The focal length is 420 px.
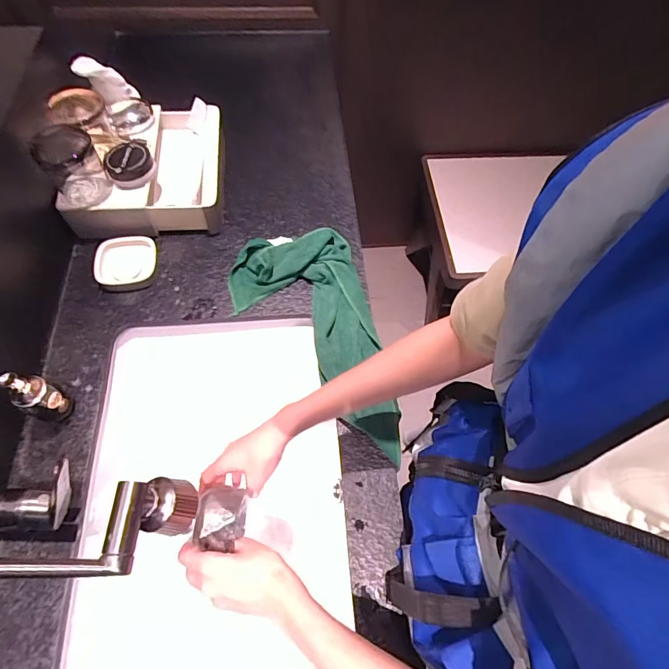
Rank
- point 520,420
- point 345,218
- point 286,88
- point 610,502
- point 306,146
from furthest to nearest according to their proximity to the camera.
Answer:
point 286,88 → point 306,146 → point 345,218 → point 520,420 → point 610,502

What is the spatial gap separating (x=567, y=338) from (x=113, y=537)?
1.221ft

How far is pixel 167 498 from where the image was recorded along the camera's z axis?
1.311 ft

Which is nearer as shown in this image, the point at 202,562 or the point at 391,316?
the point at 202,562

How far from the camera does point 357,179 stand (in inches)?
64.50

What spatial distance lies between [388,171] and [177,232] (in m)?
1.214

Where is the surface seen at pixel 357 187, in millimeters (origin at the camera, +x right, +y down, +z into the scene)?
(93, -584, 1670)

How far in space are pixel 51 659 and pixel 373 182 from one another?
163.8cm

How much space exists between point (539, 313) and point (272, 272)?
0.447 m

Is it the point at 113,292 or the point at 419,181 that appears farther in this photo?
the point at 419,181

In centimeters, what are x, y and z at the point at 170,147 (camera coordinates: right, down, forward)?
(-31.1, -35.3, 79.2)

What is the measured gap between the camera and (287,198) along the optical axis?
2.461 feet

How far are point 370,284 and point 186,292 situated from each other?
1.091 metres

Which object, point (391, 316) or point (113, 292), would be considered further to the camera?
point (391, 316)

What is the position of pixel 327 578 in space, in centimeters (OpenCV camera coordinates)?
(-1.1, 39.7, 68.3)

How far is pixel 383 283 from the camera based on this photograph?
1.677 m

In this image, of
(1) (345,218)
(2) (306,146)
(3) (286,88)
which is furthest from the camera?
(3) (286,88)

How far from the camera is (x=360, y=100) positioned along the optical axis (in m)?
1.353

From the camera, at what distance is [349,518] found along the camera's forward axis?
0.507 meters

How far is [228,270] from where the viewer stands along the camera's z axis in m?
0.667

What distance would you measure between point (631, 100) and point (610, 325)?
1740 mm

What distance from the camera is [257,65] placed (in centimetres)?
103.6

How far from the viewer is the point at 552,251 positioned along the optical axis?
0.226 m
